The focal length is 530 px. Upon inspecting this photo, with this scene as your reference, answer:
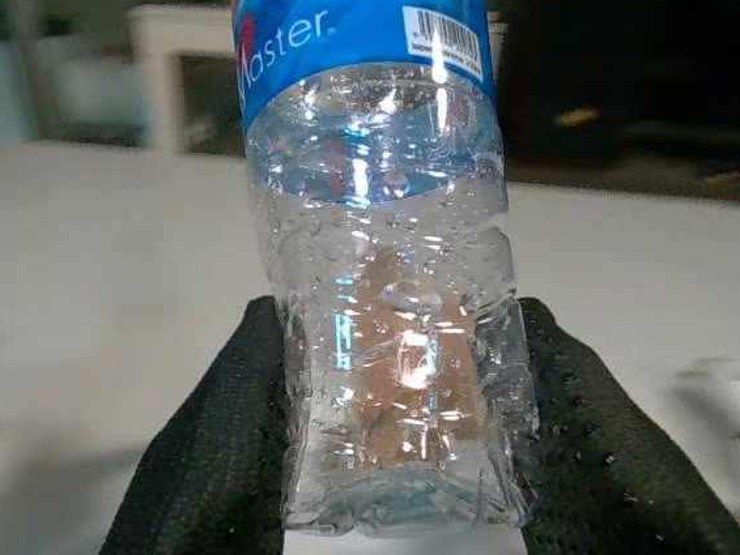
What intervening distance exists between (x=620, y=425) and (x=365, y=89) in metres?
0.062

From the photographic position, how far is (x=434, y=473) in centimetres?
7.4

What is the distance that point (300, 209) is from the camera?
0.087 meters

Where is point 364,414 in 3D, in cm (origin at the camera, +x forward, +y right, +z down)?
(7.8, -0.1, 2.0)

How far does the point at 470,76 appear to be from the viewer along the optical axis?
3.61 inches

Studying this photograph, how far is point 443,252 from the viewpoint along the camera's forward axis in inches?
3.33

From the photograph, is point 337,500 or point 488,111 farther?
point 488,111

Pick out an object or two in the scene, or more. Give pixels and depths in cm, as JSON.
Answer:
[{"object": "bottle", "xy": [385, 270], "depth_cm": 8.3}]

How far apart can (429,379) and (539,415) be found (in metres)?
0.017

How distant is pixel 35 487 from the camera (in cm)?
25.7

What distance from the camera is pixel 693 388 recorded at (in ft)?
1.146

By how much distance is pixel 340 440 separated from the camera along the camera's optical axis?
77 mm

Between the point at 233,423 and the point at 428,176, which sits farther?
the point at 428,176

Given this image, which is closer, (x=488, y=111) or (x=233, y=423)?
(x=233, y=423)

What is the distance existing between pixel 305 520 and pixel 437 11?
3.27 inches

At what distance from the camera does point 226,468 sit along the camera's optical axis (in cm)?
6.0

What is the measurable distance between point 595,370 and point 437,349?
0.022 metres

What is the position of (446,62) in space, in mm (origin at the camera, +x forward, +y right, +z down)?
(89, 13, -36)
